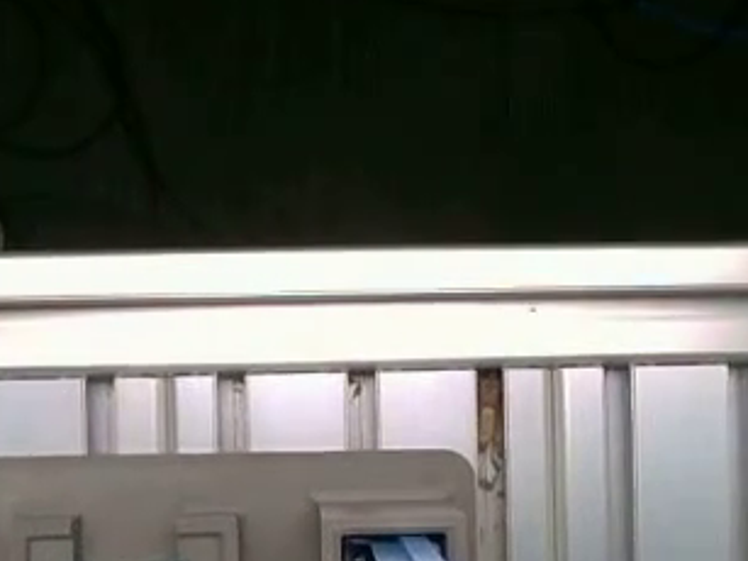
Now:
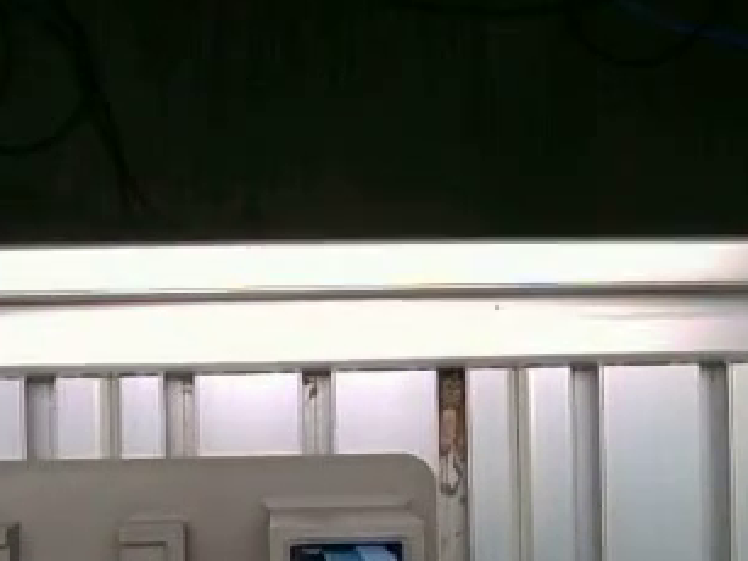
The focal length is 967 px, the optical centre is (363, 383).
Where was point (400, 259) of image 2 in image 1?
[441, 264]
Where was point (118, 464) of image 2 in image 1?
[174, 459]
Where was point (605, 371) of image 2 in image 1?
[636, 371]
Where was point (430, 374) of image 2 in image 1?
[469, 374]
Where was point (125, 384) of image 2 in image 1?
[180, 383]
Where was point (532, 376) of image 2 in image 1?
[567, 376]
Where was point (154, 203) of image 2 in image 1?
[184, 206]
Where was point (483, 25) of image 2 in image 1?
[508, 28]
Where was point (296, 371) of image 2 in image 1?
[341, 371]
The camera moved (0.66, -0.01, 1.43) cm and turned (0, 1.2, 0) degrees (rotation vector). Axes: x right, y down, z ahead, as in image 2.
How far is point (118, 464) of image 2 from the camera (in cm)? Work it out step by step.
Same point in image 1: (174, 459)
Lens distortion: small
With the camera's turn undone = (174, 459) rotated by (0, -1.2, 0) degrees = (153, 459)
Disparity in x = 153 − 118 = 35 px
Pixels from centre = 153 − 363 = -210 px
Depth = (focal length × move right − pixels from centre × move ahead) / disparity = (967 × 0.66 − (-210) × 1.43) / 35 = (638.22 − (-300.3)) / 35 = 938.52 / 35 = 26.8 cm
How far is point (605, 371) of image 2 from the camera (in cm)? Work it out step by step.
Same point in image 1: (636, 371)
Lens distortion: small
With the camera's turn undone = (636, 371) rotated by (0, -1.2, 0) degrees = (614, 371)
Disparity in x = 614 − 605 = 9 px, too small to triangulate
Depth by eye ≈ 28.9 cm
